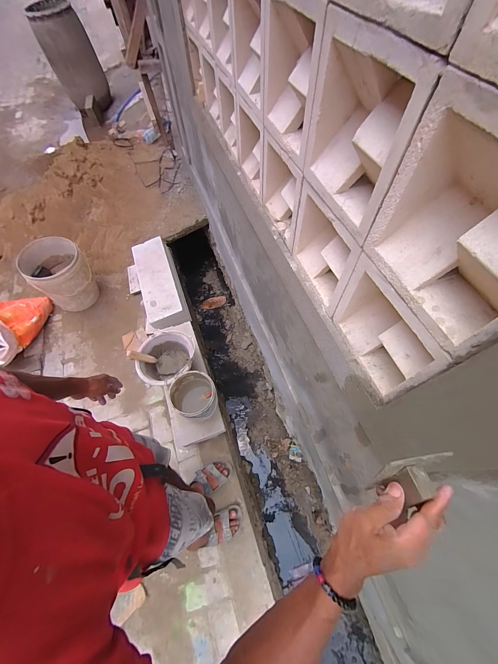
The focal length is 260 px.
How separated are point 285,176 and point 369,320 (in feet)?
1.296

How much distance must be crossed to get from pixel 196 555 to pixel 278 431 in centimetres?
70.4

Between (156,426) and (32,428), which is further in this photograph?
(156,426)

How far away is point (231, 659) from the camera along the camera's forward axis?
12.43 inches

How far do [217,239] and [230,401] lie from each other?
40.23 inches

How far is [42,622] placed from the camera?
167mm

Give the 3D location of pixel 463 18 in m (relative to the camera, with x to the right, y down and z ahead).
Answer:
(0.159, -0.232, 0.195)

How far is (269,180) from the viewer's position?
0.664 metres

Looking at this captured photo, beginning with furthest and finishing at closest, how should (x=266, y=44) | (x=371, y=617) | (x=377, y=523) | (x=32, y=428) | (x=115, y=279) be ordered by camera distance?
(x=115, y=279) > (x=371, y=617) > (x=266, y=44) > (x=377, y=523) > (x=32, y=428)

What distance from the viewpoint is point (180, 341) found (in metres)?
1.180

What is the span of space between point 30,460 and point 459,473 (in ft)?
1.560

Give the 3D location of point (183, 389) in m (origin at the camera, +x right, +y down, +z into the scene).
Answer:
(-0.284, 0.249, 1.141)

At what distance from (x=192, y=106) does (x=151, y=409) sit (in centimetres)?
136.8

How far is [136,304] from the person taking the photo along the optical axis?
1.639m

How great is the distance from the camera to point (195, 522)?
64.4cm

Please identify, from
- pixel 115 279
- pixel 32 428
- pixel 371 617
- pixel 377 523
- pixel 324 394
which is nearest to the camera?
pixel 32 428

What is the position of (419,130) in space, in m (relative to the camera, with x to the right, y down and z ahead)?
(0.163, -0.193, 0.253)

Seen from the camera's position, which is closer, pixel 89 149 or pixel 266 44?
pixel 266 44

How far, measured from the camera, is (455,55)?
20.9 centimetres

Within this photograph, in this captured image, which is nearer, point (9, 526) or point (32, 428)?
point (9, 526)

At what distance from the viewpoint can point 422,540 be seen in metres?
0.268

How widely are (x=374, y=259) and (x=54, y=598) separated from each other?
18.15 inches

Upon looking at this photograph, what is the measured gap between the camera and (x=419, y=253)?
1.061ft
